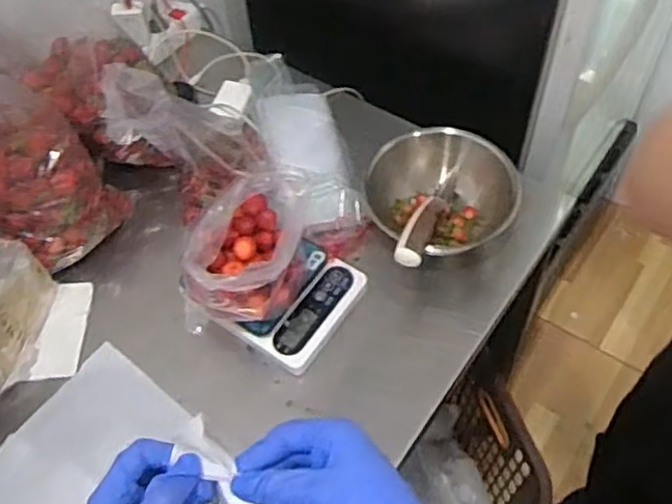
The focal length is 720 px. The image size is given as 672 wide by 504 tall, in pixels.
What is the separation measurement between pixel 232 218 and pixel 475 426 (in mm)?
733

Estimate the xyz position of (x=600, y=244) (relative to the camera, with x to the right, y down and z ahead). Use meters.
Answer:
(0.581, -0.021, 1.607)

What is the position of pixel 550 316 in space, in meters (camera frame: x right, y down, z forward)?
(0.457, 0.135, 1.573)

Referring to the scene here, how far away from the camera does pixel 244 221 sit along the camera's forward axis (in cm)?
74.3

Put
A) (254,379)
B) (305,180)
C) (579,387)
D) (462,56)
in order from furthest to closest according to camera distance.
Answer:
(579,387), (462,56), (254,379), (305,180)

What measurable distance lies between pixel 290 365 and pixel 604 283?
1.060m

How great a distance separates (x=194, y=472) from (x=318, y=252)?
1.350 ft

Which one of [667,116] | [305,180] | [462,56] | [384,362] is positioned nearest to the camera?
[667,116]

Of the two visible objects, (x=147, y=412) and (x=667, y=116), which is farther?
(x=147, y=412)

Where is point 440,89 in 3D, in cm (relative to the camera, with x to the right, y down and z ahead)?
(16.2, -25.4, 110.5)

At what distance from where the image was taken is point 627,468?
1.287 metres

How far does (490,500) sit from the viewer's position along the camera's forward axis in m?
1.251

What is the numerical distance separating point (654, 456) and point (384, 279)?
28.20 inches

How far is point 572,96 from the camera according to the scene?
2.783 ft

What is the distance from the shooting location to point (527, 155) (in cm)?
95.0

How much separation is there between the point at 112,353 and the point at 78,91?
297 millimetres

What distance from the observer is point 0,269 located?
74.2 cm

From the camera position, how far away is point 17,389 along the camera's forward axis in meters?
0.760

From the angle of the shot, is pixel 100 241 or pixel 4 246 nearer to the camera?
pixel 4 246

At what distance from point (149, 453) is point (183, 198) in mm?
460

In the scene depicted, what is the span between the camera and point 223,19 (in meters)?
1.144

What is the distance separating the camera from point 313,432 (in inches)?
17.17

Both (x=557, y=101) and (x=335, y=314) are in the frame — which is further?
(x=557, y=101)
